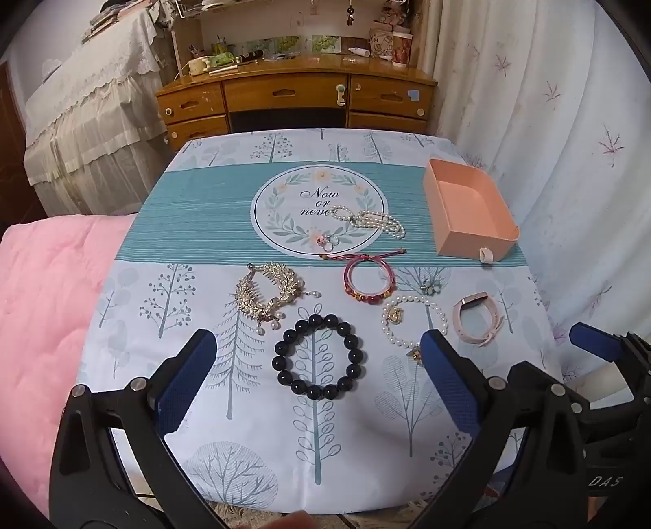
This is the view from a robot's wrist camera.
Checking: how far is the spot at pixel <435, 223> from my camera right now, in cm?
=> From where the picture was taken, the spot at pixel <435, 223> is about 33.0 centimeters away.
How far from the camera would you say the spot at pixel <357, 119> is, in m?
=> The spot at pixel <357, 119> sits 0.901 meters from the camera.
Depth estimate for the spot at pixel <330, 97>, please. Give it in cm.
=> The z-distance from the camera to the spot at pixel <330, 97> is 83.2 centimeters.
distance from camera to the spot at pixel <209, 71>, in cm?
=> In camera coordinates, the spot at pixel <209, 71> has a depth of 82.7 centimeters.
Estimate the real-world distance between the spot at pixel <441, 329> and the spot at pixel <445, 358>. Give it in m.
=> Between the spot at pixel <441, 329> and the spot at pixel <445, 358>, the distance is 0.191 meters.
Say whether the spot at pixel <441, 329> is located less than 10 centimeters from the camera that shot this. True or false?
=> False.
